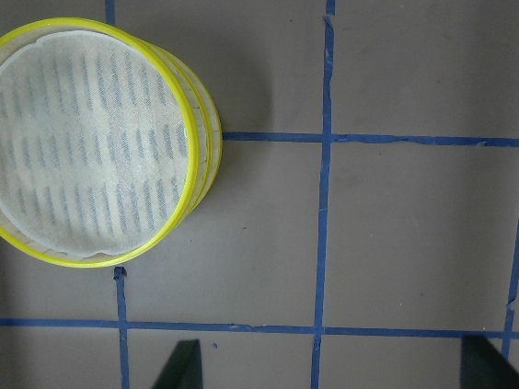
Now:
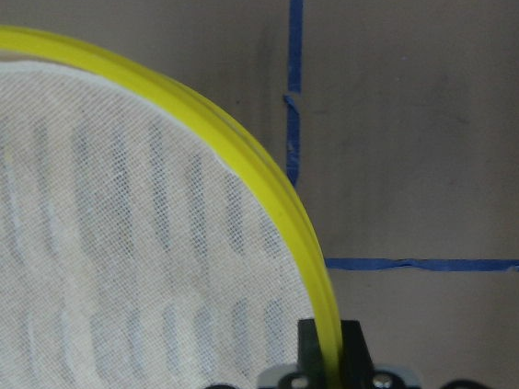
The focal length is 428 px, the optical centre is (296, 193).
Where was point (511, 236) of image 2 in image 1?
[479, 120]
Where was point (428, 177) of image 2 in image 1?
[422, 76]
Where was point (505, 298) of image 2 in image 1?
[474, 165]
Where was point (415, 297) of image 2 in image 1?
[411, 163]
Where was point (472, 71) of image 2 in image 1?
[454, 0]
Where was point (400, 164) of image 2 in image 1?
[403, 66]
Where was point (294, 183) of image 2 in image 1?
[329, 79]
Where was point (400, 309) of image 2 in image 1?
[400, 172]
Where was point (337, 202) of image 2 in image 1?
[358, 94]
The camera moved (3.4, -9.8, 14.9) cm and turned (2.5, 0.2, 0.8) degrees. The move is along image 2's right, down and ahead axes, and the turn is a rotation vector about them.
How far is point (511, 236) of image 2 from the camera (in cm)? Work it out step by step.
Match in image 1: (479, 120)
Lens distortion: small
With the camera's turn undone = (479, 120) rotated by (-2.5, -0.2, -0.8) degrees = (475, 137)
Disparity in y = 137 - 236 = -99 px
Pixels from centre = 137 - 193 = -56 px
Depth = (focal length * move down - pixels from centre * move ahead) / disparity = (428 * (-9.8) - (-56) * 14.9) / (-99) = (-4194.4 - (-834.4)) / (-99) = -3360 / (-99) = 33.9 cm
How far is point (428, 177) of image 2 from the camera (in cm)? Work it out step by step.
Match in image 1: (422, 76)
Lens distortion: small
With the camera's turn undone = (422, 76) rotated by (-2.5, -0.2, -0.8) degrees = (418, 94)
Disparity in y = 94 - 177 = -83 px
Pixels from centre = 94 - 193 = -99 px
Depth = (focal length * move down - pixels from centre * move ahead) / disparity = (428 * (-9.8) - (-99) * 14.9) / (-83) = (-4194.4 - (-1475.1)) / (-83) = -2719.3 / (-83) = 32.8 cm
